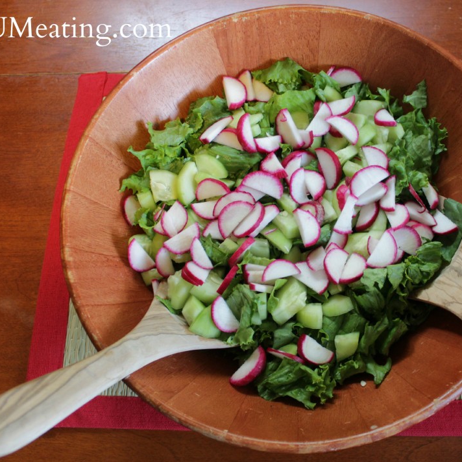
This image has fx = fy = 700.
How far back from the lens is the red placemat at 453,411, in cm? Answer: 60.0 cm
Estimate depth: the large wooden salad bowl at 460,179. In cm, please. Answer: 58.5 cm
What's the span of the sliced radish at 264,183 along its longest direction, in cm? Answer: 3.4 cm
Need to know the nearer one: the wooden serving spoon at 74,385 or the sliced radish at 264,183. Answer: the wooden serving spoon
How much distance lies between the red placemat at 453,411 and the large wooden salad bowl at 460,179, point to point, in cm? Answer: 20.0 cm
